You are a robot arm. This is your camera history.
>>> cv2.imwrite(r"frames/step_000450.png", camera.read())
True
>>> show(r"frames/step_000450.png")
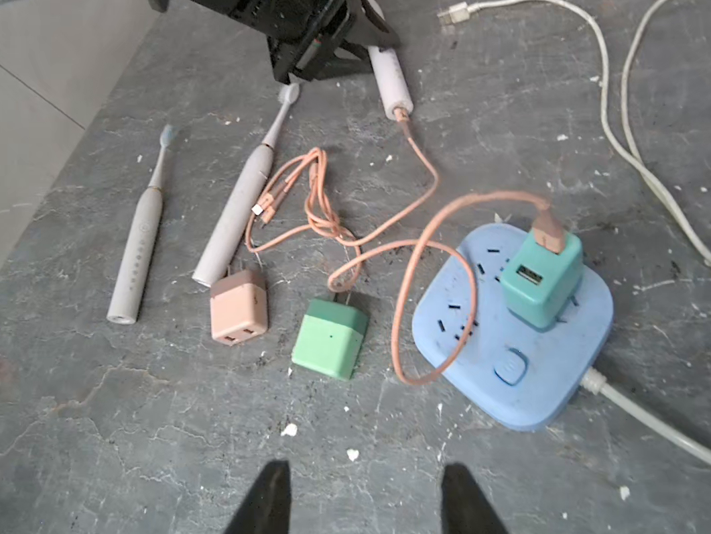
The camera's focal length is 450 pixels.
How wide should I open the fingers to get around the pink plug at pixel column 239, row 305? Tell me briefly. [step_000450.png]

Something like 4.4 centimeters.

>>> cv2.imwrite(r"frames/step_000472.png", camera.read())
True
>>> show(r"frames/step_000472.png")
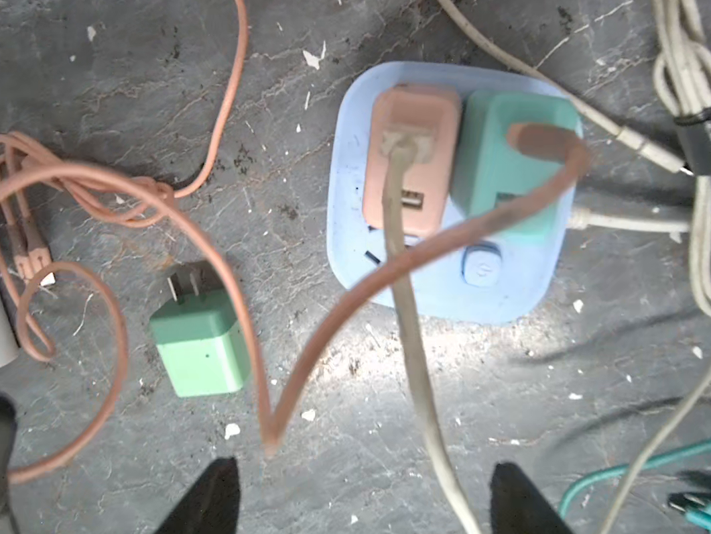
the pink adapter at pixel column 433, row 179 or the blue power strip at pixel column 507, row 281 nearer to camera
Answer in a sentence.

The nearer one is the pink adapter.

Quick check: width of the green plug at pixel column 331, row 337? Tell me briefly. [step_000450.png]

Roughly 4.5 centimeters.

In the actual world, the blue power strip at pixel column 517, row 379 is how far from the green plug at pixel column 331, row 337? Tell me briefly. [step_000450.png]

~12.3 centimeters

